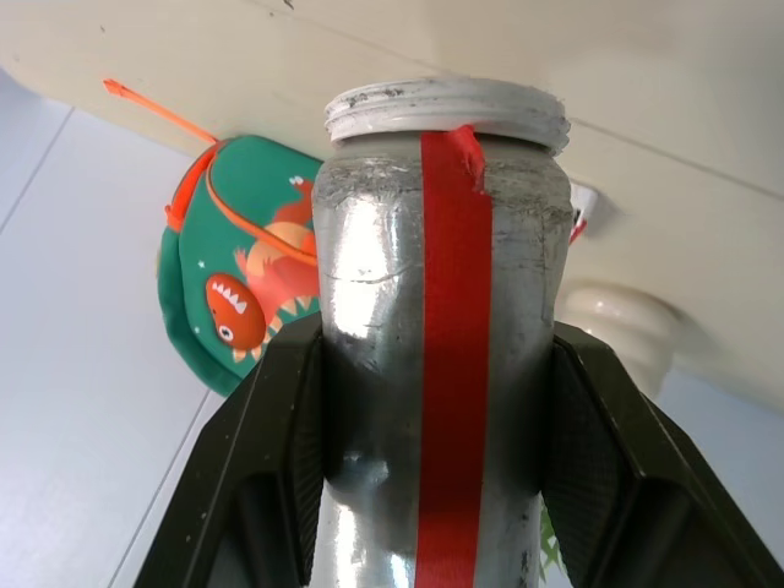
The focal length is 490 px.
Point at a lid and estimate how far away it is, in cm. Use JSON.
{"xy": [502, 109], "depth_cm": 7.2}
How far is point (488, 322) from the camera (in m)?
0.07
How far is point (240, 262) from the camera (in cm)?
37.0
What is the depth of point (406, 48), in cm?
23.0
